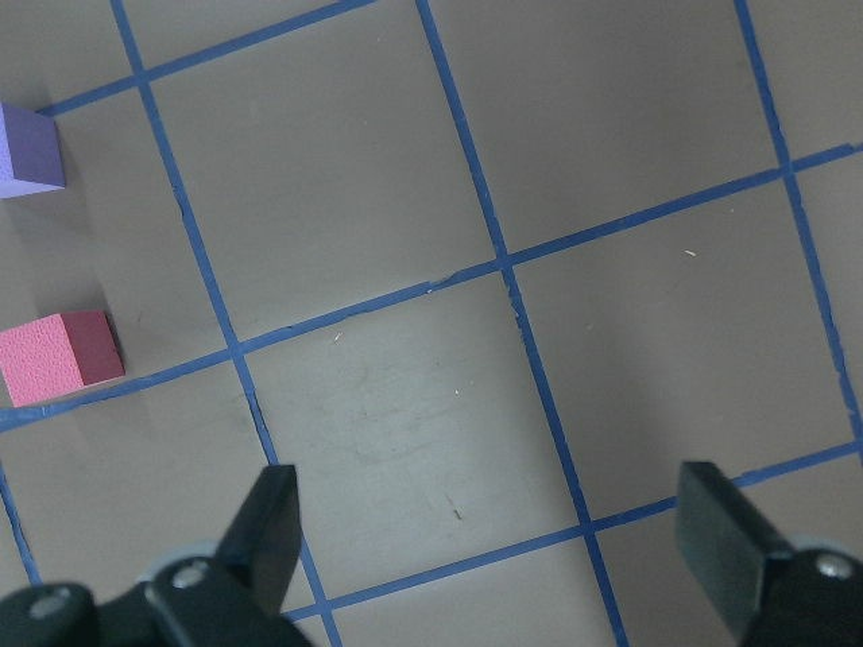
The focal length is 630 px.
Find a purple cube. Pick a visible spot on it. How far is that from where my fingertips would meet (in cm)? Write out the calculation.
Where the fingertips would meet: pixel (487, 473), depth: about 15.9 cm
Purple cube: pixel (31, 167), depth: about 49.2 cm
Ahead = object depth - fingertip depth = 49.2 - 15.9 = 33.3 cm
Right of the fingertips: about -33.4 cm
Down from the fingertips: about -15.9 cm
Distance = sqrt(ahead^2 + right^2 + down^2) = sqrt(33.3^2 + (-33.4)^2 + (-15.9)^2) = 49.8 cm
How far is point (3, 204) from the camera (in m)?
0.53
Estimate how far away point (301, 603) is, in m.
0.55
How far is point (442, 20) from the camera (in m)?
0.51
